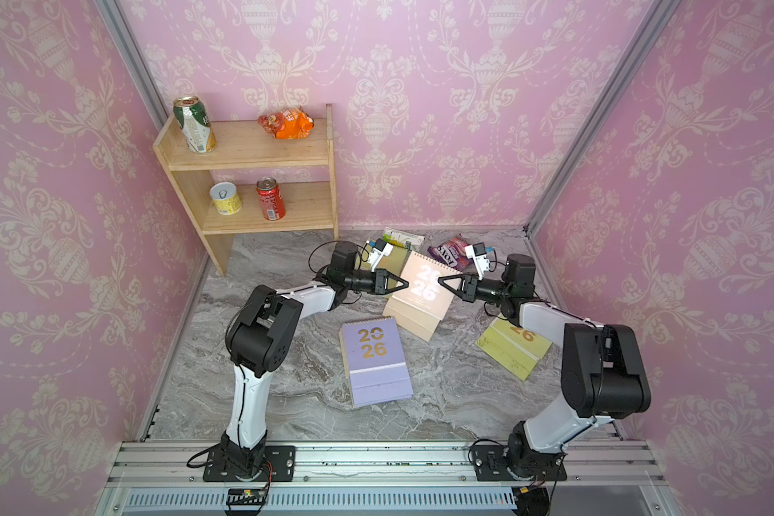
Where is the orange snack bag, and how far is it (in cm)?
(296, 123), 77.9 cm
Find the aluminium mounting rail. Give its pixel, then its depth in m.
(368, 479), 0.741 m
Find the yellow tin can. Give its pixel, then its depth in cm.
(225, 196), 93.8 cm
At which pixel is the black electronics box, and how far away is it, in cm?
(234, 496), 74.6 cm
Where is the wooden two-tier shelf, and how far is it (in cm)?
(239, 146), 82.1 cm
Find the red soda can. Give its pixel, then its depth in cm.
(271, 197), 88.3 cm
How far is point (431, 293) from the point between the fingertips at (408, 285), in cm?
6.4
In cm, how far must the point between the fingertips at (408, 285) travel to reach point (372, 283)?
10.8
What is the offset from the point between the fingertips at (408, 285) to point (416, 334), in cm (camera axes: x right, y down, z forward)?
2.8, 13.9, 3.6
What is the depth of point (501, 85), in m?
0.863
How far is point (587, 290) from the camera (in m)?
0.975
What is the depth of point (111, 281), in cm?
75.3
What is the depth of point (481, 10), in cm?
74.1
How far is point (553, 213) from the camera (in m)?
1.144
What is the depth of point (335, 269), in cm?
79.8
